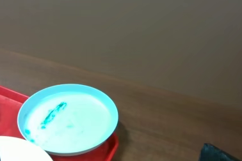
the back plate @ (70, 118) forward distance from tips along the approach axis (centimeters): 26.5
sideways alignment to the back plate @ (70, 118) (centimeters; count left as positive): 5.9
